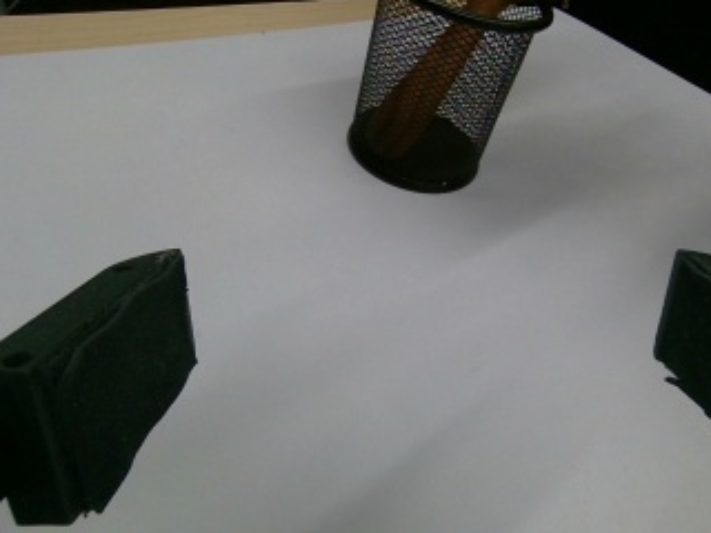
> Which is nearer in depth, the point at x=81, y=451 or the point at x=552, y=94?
the point at x=81, y=451
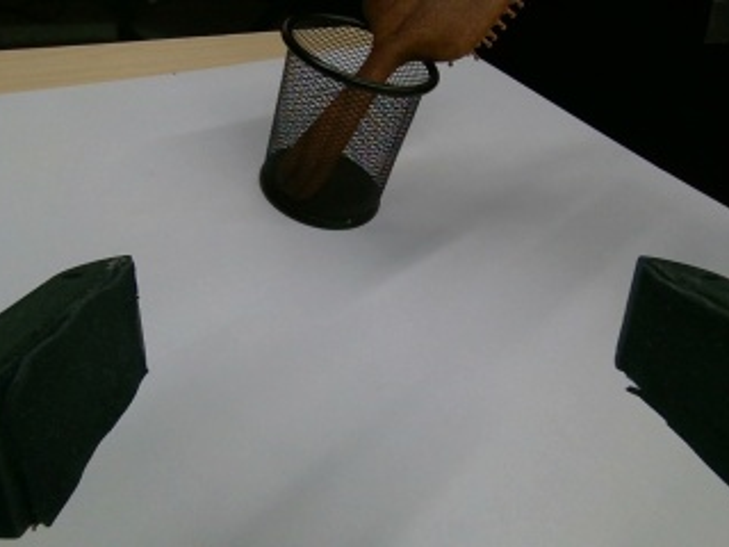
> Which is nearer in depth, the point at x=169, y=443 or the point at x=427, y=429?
the point at x=169, y=443
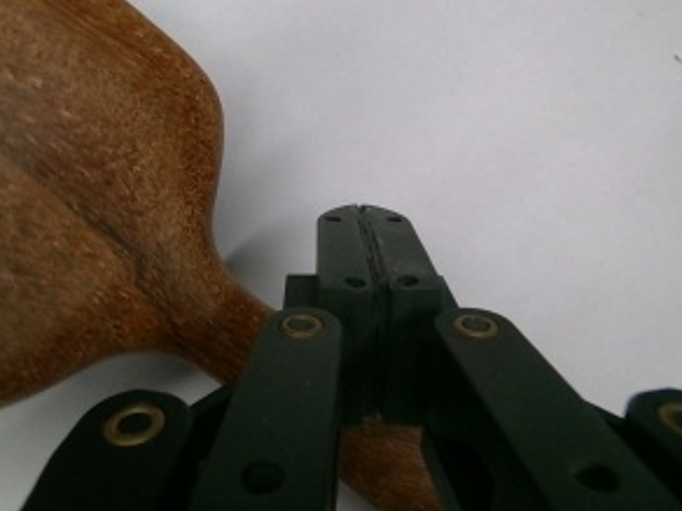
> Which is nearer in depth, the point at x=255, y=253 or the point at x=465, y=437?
the point at x=465, y=437
